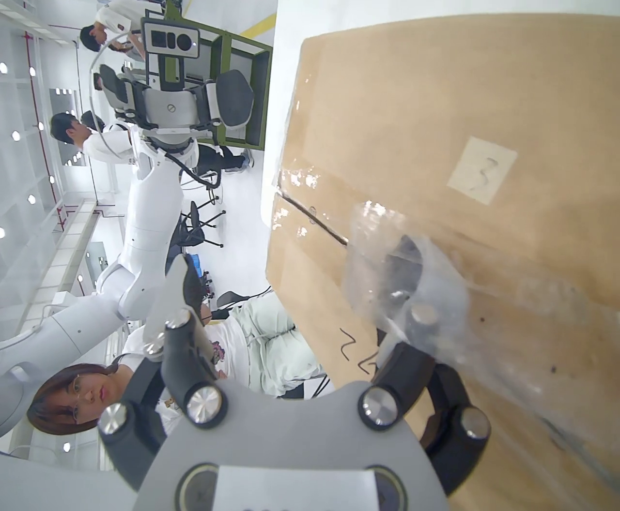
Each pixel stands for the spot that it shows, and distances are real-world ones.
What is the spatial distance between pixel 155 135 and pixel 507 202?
0.353 m

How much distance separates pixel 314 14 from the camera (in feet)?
1.210

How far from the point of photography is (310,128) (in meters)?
0.167

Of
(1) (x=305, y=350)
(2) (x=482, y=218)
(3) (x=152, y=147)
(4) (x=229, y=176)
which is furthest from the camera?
(4) (x=229, y=176)

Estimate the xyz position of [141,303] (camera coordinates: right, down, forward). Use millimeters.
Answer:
(-309, 107, 437)

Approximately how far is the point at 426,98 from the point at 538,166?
0.052m

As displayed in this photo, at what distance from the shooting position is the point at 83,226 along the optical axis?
199.37 inches

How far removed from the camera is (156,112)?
0.812 ft

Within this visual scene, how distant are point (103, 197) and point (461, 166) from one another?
717.1 centimetres

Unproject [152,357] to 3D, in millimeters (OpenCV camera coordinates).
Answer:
(-49, 36, 74)

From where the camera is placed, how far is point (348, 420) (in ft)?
0.176

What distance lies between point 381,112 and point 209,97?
0.228m

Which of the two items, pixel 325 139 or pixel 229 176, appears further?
pixel 229 176

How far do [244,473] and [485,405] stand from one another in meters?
0.106

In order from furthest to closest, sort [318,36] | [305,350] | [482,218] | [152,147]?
[305,350] → [152,147] → [318,36] → [482,218]

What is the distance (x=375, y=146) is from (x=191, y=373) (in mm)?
128

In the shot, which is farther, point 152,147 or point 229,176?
point 229,176

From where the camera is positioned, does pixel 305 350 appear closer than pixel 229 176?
Yes

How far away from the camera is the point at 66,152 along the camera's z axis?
15.952 feet

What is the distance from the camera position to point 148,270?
42.3cm

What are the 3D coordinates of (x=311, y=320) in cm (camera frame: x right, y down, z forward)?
(0.9, 6.6, 21.0)

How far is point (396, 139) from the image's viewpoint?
0.362 feet

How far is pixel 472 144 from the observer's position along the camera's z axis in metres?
0.083
